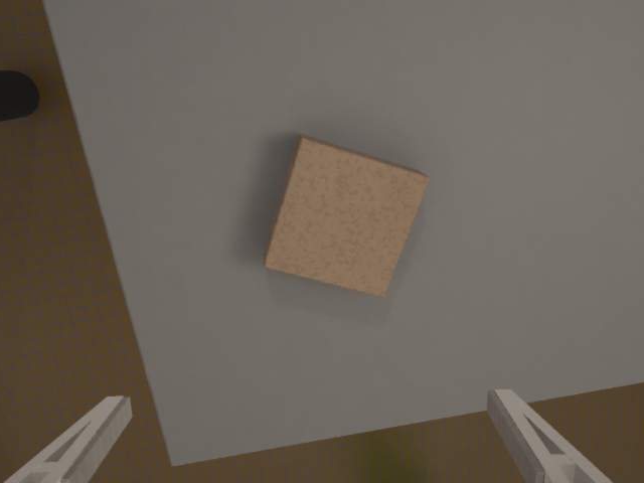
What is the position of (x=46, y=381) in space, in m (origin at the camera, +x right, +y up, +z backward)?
(-0.656, -0.335, -1.210)

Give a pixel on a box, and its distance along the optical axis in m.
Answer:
(342, 216), 0.308 m

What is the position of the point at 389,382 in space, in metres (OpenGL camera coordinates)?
(0.051, -0.107, -0.382)

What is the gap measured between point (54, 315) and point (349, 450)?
82.0 cm

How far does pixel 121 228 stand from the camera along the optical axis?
1.058ft

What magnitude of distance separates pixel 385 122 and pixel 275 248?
0.346 ft

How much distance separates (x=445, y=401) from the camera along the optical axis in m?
0.39

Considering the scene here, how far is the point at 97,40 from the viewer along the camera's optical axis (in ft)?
0.94

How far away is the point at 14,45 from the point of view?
3.206ft

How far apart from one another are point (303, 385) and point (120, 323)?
93.2cm

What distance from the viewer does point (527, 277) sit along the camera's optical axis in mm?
366

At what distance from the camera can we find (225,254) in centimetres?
33.5

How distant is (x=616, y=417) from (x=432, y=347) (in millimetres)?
1369

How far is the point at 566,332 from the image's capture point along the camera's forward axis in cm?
38.5

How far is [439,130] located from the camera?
1.064ft
